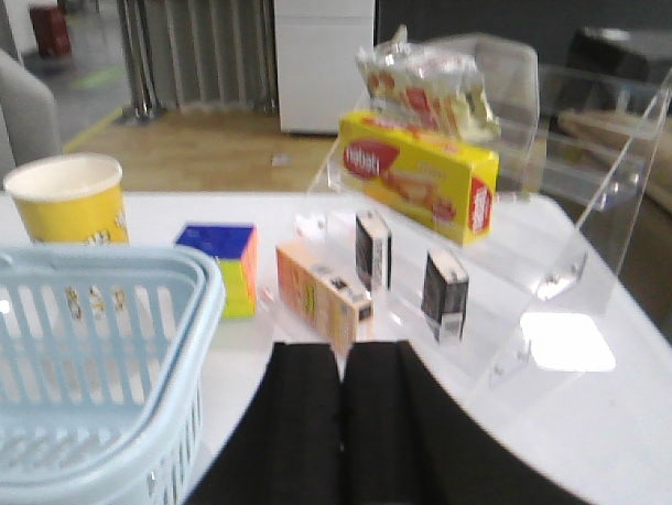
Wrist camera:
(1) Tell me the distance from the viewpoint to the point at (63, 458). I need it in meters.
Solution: 0.478m
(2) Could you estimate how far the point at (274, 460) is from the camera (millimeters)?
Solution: 78mm
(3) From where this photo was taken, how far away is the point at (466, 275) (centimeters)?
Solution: 46.8cm
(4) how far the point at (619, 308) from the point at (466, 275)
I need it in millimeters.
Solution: 324mm
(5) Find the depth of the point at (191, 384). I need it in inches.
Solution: 12.9in
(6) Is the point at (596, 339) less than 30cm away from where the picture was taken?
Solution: no
